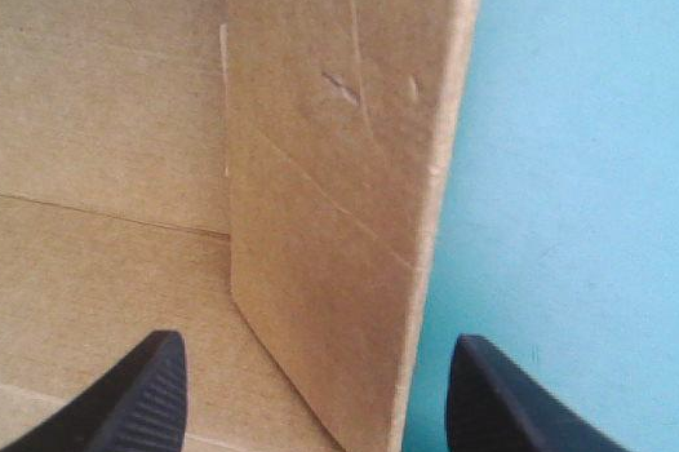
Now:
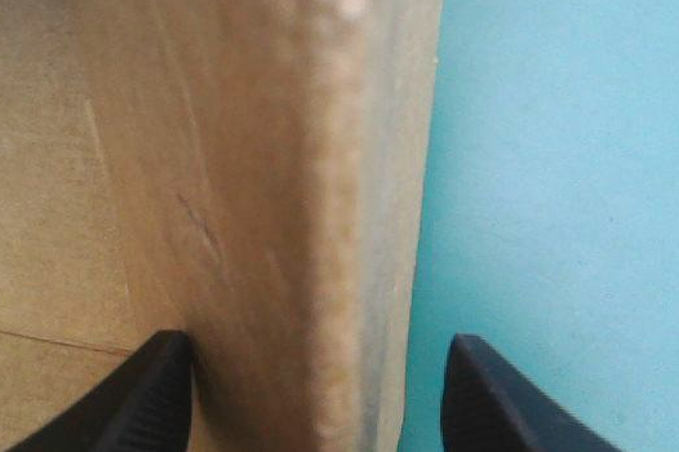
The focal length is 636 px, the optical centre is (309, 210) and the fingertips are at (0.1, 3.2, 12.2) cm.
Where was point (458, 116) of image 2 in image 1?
[486, 60]
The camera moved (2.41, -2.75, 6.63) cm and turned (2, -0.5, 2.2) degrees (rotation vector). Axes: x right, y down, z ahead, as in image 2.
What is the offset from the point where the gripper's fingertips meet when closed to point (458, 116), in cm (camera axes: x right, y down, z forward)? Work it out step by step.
Same point in image 1: (486, 60)
Lens distortion: small
Corrected for the turn = (486, 60) rotated by (-2, 0.5, -2.2) degrees = (485, 76)
Shift in y = 76 - 116 = -40 px
Pixels from centre = 76 - 210 = -134 px
Depth = (focal length · move down - pixels from centre · move ahead) / shift = (636 · (-2.75) - (-134) · 6.63) / (-40) = (-1749 - (-888.42)) / (-40) = -860.58 / (-40) = 21.5 cm
Right of the camera = (x - centre x) · depth / focal length = (458 - 309) · 21.5 / 636 = 5.0 cm
Down from the camera = (y - centre y) · depth / focal length = (116 - 210) · 21.5 / 636 = -3.2 cm
From the fingertips = (right, down, depth) - fingertips = (5.0, -3.2, 21.5) - (0.1, 3.2, 12.2) = (4.9, -6.4, 9.3) cm
Between the fingers? no
